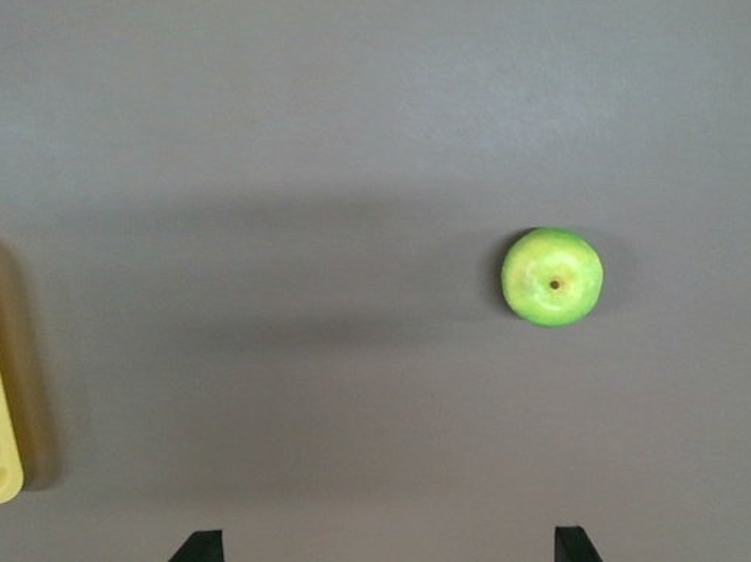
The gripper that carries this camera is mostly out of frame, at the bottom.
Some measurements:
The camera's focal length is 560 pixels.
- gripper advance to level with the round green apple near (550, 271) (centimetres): 29
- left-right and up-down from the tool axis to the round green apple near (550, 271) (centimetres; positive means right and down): [11, -8]
